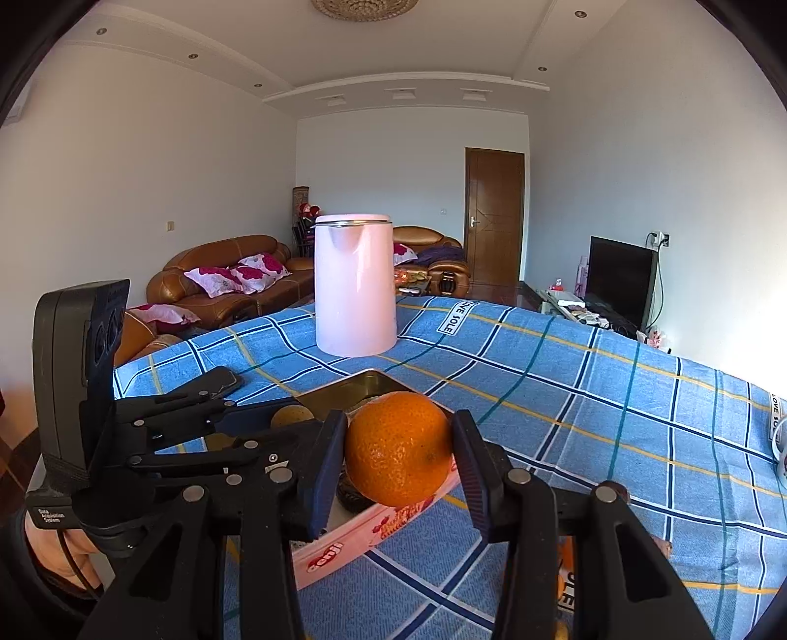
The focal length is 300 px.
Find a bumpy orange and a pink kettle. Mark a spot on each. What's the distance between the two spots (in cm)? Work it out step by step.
Bumpy orange: at (397, 445), depth ≈ 10.0 cm
Pink kettle: at (353, 245), depth ≈ 40.6 cm
Difference in the image plane ≈ 17.8 cm
Depth difference = 40.6 - 10.0 = 30.6 cm
Total distance = sqrt(difference in the image plane^2 + depth difference^2) = sqrt(17.8^2 + 30.6^2) = 35.4 cm
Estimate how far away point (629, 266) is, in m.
1.303
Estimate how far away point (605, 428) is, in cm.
28.3
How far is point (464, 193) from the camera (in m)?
3.922
